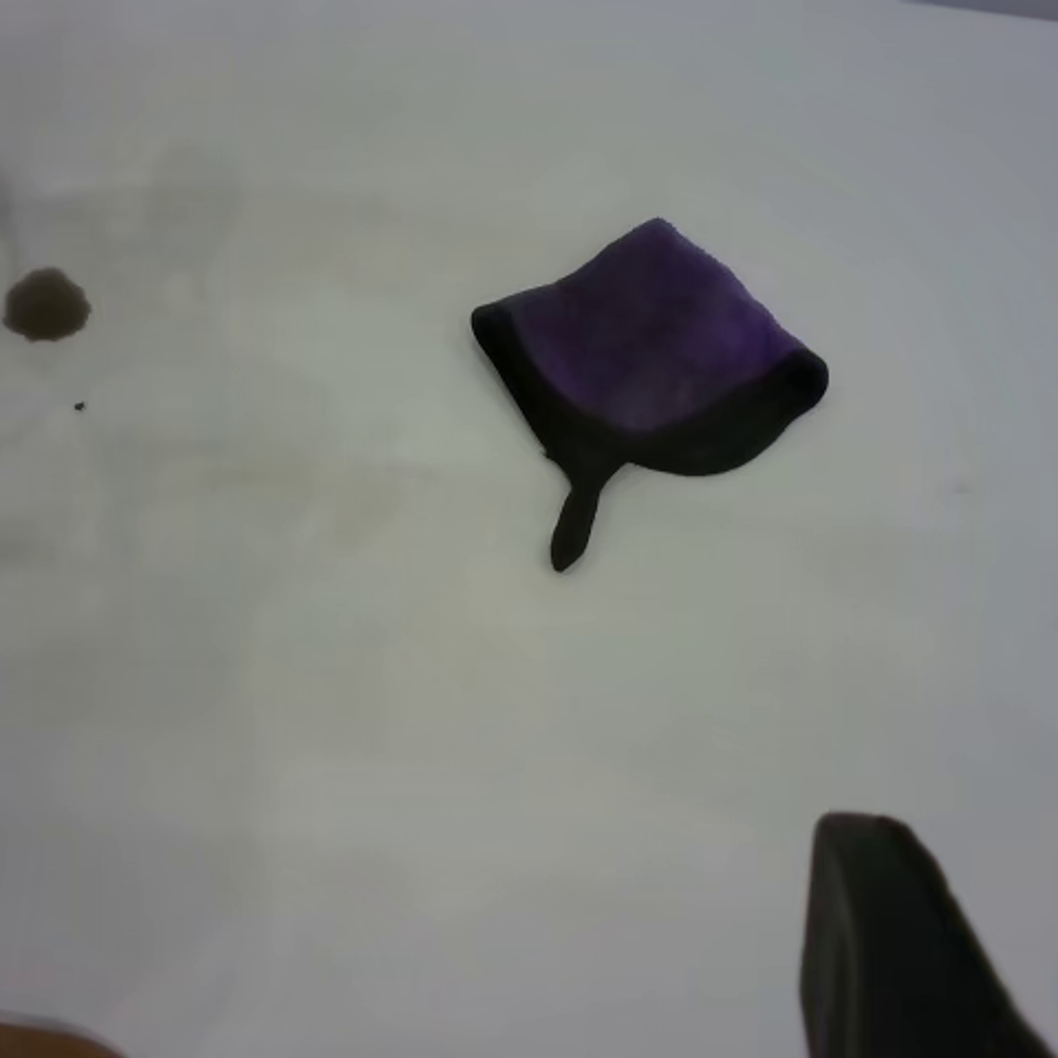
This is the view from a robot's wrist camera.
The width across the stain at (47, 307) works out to 3.6 cm.
